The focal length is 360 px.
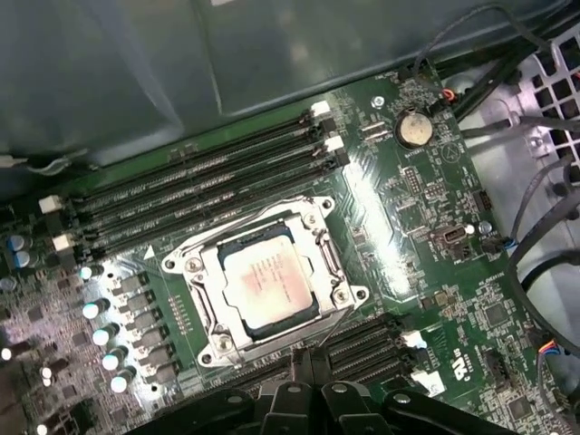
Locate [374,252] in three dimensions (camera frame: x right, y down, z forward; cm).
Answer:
(5.2, 1.8, 21.6)

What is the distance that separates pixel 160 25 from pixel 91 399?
0.634 ft

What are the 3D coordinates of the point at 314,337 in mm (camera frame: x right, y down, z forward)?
(15, 67, 208)

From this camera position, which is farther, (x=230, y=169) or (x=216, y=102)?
(x=230, y=169)

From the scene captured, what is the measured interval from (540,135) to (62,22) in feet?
0.905

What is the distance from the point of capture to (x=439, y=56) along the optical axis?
0.233 meters

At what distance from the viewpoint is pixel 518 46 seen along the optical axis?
0.237 meters

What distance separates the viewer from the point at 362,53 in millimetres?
186

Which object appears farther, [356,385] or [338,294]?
[338,294]

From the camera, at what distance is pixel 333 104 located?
21.8 centimetres

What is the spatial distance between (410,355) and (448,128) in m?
0.140

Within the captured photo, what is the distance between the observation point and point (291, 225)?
205 mm

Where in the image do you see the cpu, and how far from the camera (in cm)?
[268,285], 20.0 cm

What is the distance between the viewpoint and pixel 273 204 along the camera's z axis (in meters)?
0.207

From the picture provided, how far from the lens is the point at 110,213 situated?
0.199 m

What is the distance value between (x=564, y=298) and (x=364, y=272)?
14.7 cm

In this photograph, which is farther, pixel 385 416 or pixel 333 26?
pixel 333 26

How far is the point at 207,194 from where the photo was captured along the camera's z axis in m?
0.205
